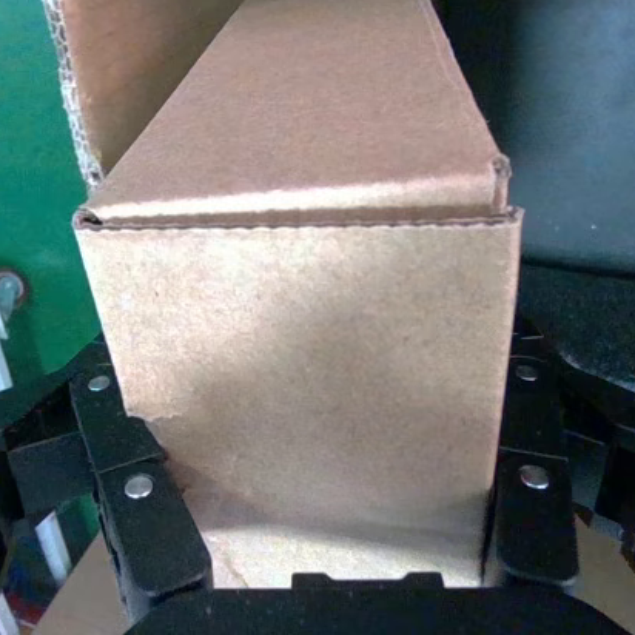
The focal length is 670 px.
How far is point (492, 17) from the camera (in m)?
0.337
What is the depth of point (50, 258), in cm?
121.4
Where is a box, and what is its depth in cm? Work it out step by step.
Pixel: (301, 222)
Edge pixels: (87, 269), (517, 263)
Span in the image = sqrt((517 - 87)^2 + (269 - 263)^2) = 430 px
True span: about 5.9 cm
Depth = focal length * true span / span in the image = 670 * 5.9 / 430 = 9.2 cm
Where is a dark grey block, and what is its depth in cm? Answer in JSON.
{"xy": [623, 71], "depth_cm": 32.5}
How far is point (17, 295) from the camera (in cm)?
126.4
